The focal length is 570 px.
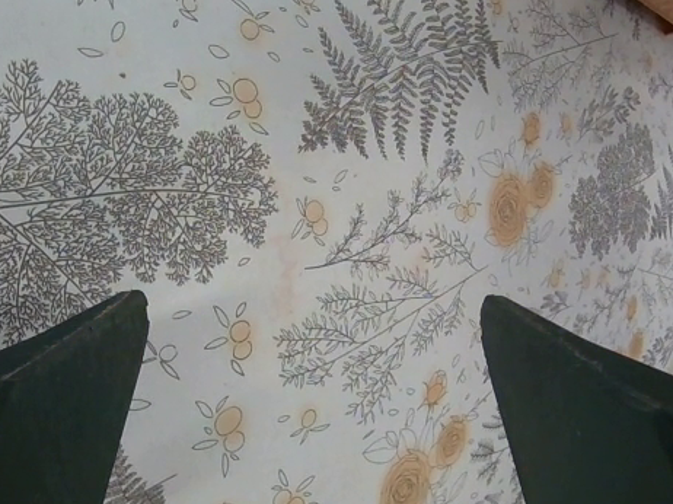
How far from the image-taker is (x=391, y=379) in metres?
0.295

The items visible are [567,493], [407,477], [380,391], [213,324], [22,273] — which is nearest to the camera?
[567,493]

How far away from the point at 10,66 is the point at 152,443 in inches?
5.42

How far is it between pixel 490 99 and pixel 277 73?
0.493 ft

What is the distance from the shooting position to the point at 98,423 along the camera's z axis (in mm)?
118

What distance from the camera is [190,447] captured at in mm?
221

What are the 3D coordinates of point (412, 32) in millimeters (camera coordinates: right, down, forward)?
(38, -109, 282)

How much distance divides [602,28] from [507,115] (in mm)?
140

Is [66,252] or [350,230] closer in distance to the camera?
[66,252]

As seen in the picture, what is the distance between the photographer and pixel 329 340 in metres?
0.264

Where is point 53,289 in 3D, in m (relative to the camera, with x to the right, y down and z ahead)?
(-0.092, 0.012, 0.182)

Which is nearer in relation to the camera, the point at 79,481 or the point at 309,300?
the point at 79,481

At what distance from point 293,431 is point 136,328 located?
13.2 cm

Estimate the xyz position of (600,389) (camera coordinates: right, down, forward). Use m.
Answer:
(0.040, 0.021, 0.088)

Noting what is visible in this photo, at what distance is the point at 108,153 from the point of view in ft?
0.621

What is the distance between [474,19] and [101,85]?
0.700 feet

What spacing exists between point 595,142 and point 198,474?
0.354 metres

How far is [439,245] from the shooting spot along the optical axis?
0.311m

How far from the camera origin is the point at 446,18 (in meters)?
0.297

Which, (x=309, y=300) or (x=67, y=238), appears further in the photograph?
(x=309, y=300)

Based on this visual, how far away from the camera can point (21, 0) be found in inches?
6.58

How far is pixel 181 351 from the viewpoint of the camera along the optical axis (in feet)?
0.704

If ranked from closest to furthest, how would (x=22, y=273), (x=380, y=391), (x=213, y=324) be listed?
1. (x=22, y=273)
2. (x=213, y=324)
3. (x=380, y=391)
